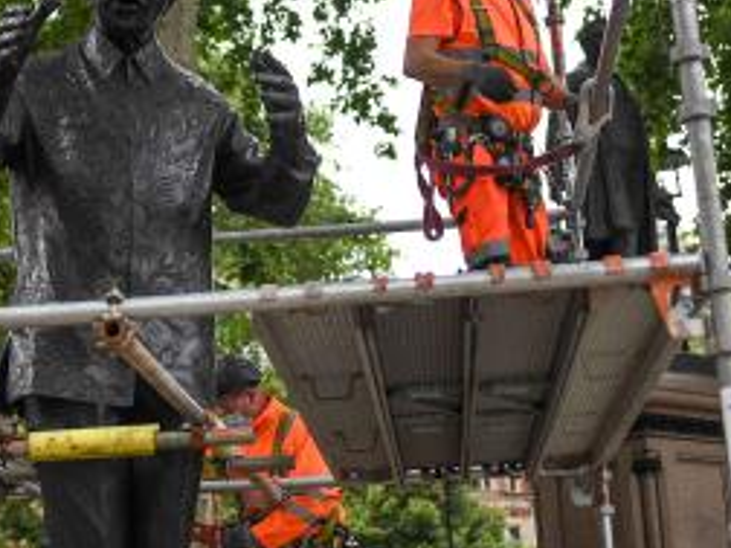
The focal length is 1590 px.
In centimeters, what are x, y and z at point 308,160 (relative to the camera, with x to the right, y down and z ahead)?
(-17, -33, 472)

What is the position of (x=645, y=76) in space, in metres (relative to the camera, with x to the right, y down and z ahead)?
(2.51, -1.79, 14.99)

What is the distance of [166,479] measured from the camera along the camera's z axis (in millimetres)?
4345

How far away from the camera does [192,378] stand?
14.4ft

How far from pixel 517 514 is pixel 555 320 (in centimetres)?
6840

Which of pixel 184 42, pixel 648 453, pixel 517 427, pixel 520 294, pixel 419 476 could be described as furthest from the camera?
pixel 648 453

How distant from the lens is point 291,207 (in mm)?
4836

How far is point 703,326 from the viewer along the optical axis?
3.67 m

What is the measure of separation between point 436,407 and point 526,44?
1530 millimetres

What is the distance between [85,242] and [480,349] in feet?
4.01

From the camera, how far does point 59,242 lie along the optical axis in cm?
447

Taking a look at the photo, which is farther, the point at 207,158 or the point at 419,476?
the point at 419,476

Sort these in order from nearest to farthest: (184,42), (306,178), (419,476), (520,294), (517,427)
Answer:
(520,294), (306,178), (517,427), (419,476), (184,42)

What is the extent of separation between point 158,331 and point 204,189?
50 cm

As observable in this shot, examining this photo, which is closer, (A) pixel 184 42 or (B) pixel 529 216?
(B) pixel 529 216

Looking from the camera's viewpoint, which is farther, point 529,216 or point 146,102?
point 529,216

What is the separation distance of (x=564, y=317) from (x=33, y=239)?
4.93 feet

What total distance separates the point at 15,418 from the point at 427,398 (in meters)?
1.41

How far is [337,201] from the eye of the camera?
3378 centimetres

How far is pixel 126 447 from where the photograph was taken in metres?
3.96

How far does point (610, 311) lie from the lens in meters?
4.23

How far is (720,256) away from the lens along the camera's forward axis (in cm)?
362

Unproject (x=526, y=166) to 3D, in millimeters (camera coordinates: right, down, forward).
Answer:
(555, -376, 5716)
